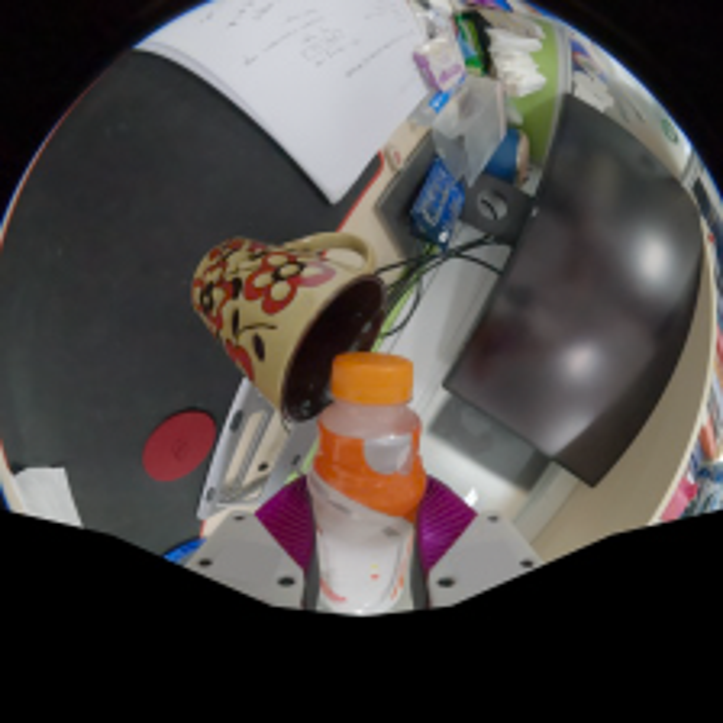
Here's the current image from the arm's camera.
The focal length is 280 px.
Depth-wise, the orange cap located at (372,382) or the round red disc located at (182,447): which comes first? Of the round red disc located at (182,447) and the orange cap located at (372,382), the one nearer the lens is the orange cap.
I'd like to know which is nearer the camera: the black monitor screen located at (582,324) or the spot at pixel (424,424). In this photo, of the black monitor screen located at (582,324) and the spot at pixel (424,424), the one closer to the camera is the black monitor screen located at (582,324).
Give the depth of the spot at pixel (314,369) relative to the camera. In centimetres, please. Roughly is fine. Judging by eye, the spot at pixel (314,369) is 18 centimeters from the camera.
